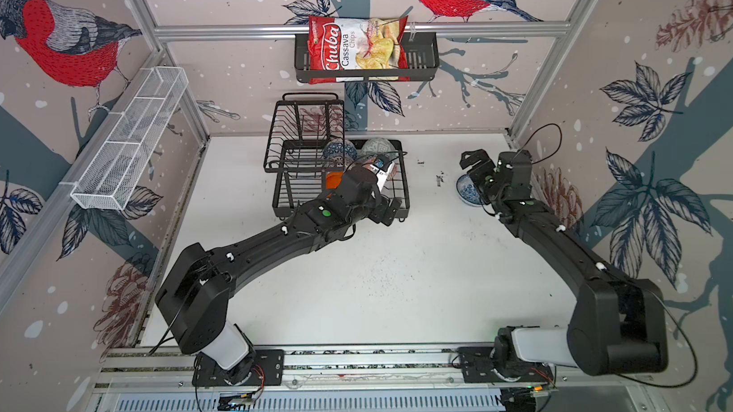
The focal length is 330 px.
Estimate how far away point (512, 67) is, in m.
1.087
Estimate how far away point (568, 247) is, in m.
0.519
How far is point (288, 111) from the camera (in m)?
0.979
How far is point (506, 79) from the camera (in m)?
1.121
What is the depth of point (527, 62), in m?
1.076
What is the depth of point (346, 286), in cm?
86.6
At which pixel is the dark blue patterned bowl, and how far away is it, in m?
(340, 150), 1.140 m
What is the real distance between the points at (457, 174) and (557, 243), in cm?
59.7
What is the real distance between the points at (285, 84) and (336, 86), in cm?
17.8
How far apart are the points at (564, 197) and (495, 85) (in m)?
0.432
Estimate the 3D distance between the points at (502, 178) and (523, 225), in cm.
11.9
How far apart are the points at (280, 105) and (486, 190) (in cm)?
62.2
